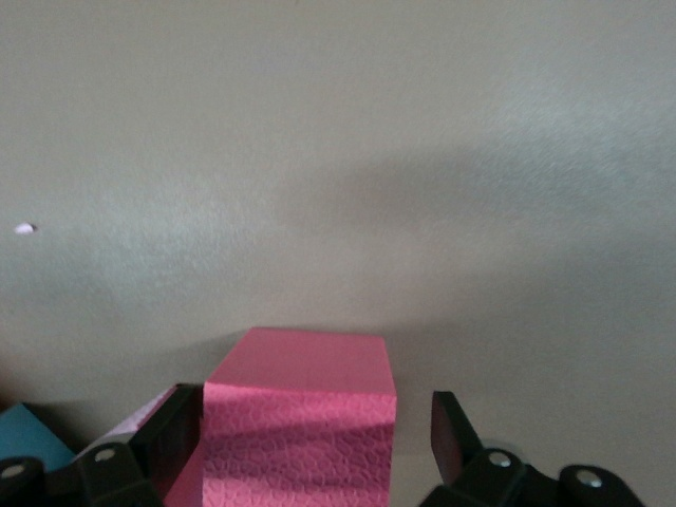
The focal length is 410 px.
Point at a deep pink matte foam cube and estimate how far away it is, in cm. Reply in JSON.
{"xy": [301, 401], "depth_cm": 12.7}
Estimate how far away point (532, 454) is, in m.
0.191
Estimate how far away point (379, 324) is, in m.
0.185
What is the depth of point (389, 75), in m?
0.172
